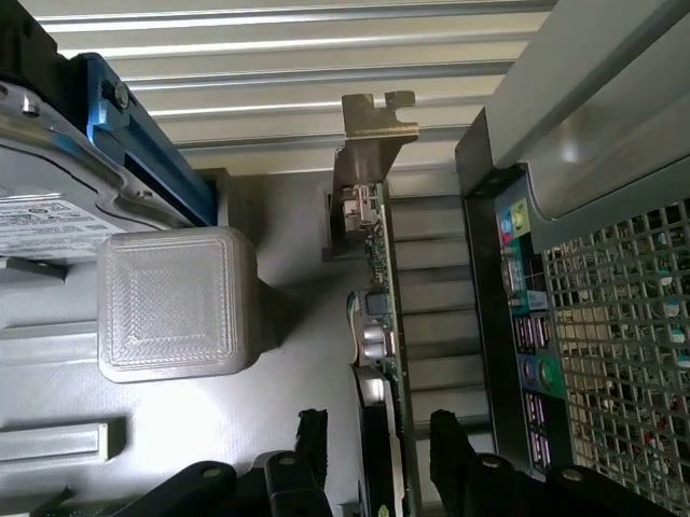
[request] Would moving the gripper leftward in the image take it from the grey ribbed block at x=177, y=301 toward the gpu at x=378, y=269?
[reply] no
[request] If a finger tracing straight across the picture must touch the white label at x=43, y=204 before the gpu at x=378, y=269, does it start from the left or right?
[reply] left
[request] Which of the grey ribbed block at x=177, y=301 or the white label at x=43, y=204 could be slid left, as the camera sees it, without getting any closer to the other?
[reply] the white label
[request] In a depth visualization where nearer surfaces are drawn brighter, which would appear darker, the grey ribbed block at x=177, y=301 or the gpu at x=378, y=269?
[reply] the gpu
